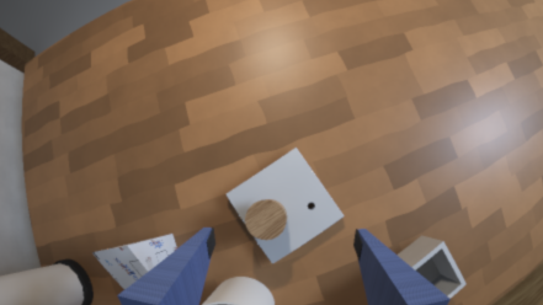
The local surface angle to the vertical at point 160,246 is 0 degrees.
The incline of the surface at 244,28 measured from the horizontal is 0 degrees.
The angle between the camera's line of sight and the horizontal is 80 degrees.
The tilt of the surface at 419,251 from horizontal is 89 degrees.
